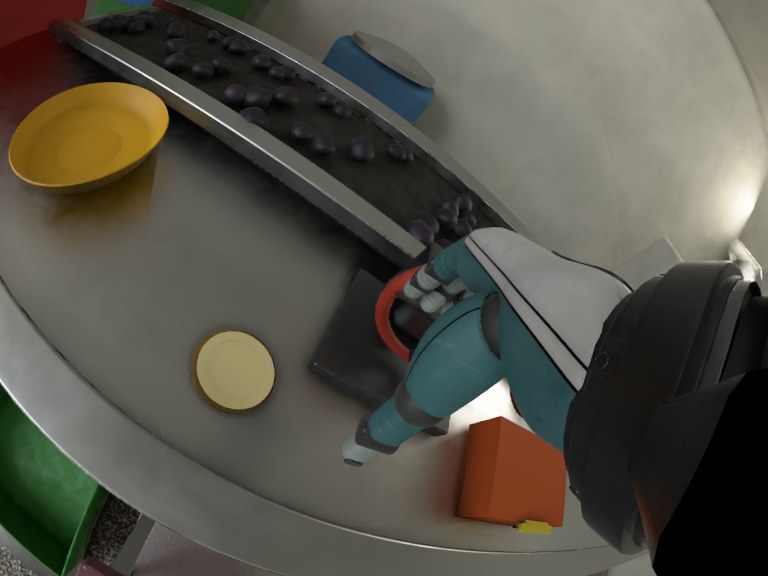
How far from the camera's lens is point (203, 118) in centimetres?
38.6

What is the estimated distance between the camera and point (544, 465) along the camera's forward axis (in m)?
0.421

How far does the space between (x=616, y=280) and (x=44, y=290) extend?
46.8 centimetres

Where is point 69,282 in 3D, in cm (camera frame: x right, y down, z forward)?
(-36.6, -0.6, 21.9)

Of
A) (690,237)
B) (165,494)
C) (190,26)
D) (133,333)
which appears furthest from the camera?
(690,237)

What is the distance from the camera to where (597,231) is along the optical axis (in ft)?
7.372

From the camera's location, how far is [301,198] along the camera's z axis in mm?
506

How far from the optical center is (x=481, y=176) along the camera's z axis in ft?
7.484

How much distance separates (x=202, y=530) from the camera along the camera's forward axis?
0.529 feet

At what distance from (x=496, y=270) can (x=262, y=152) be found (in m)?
0.440

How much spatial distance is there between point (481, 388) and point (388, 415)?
0.043 m

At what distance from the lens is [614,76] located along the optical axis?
135.9 cm

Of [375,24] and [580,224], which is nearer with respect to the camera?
[375,24]

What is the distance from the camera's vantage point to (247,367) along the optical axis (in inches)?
12.19

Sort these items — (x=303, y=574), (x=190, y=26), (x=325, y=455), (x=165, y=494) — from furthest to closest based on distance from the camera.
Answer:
(x=190, y=26) → (x=325, y=455) → (x=303, y=574) → (x=165, y=494)

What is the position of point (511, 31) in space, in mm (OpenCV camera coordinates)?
(870, -1751, 1427)

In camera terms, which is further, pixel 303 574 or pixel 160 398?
pixel 160 398

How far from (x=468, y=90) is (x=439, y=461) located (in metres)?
2.282

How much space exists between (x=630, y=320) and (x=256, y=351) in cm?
34.8

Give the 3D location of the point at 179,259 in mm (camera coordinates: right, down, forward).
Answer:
(-260, -36, 326)

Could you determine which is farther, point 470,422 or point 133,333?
point 470,422

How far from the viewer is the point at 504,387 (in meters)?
0.568

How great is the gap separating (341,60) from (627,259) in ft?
9.707
